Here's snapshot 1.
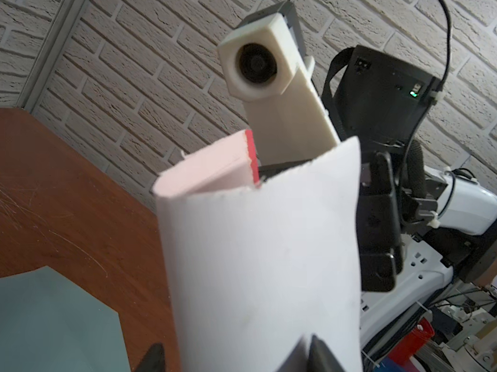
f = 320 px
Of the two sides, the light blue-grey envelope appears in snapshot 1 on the left.
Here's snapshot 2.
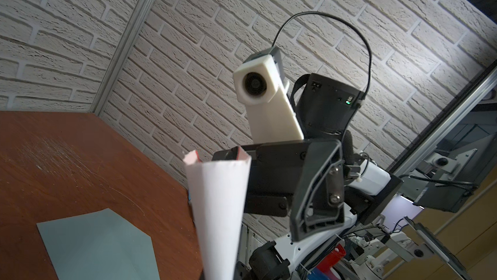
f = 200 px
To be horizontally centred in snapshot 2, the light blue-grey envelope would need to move right.
